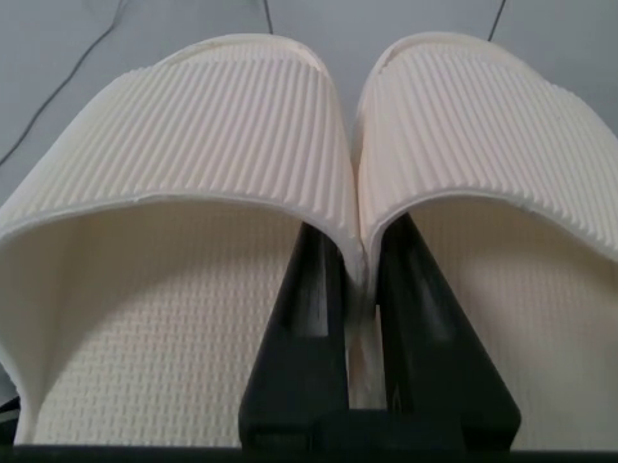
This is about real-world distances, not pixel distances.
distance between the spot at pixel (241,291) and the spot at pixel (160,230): 35 mm
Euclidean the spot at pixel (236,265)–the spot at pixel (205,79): 57 mm
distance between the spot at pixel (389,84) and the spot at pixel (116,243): 98 mm
